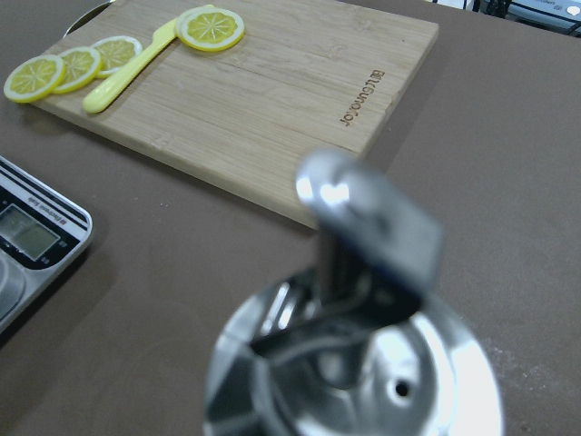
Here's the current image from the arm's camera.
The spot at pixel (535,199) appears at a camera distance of 0.293 m.
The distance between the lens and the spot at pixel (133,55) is 0.384 m.
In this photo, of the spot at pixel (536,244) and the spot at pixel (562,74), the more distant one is the spot at pixel (562,74).
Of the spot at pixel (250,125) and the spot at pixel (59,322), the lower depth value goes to the spot at pixel (59,322).
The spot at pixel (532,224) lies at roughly 0.282 m from the camera.
